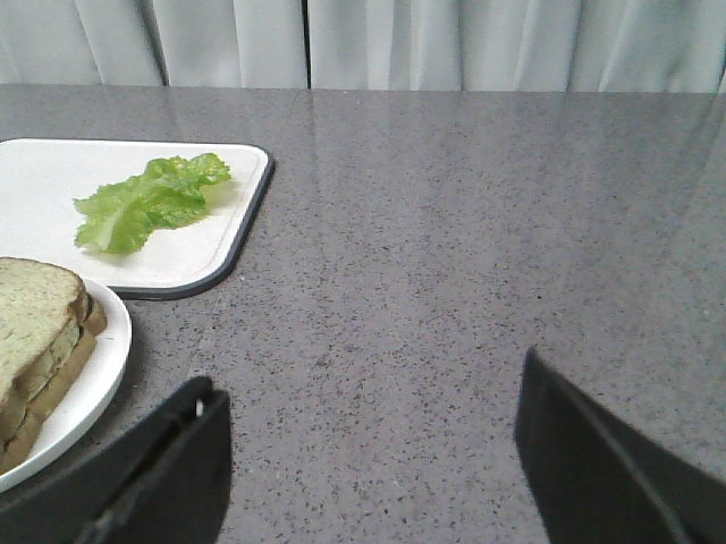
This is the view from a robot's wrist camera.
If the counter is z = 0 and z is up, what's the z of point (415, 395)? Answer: 0.0 cm
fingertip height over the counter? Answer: 17.6 cm
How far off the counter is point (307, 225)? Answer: 0.0 cm
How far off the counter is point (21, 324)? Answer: 3.8 cm
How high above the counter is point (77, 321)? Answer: 2.7 cm
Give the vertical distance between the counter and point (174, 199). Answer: 2.0 cm
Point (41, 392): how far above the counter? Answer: 1.8 cm
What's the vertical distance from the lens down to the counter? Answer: 27.3 cm
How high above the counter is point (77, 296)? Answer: 3.8 cm
